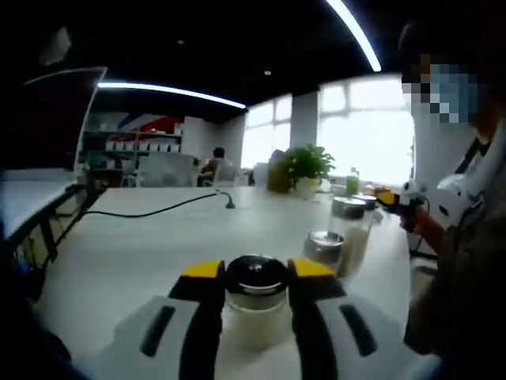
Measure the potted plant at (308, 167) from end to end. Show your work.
Actual span ≈ 30.9 cm
Opposite edges: (290, 149), (321, 181)
Span in pixels = √((321 − 290)² + (181 − 149)²) = 45 px
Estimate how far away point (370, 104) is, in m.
1.922
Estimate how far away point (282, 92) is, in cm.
335.3
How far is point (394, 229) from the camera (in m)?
0.421
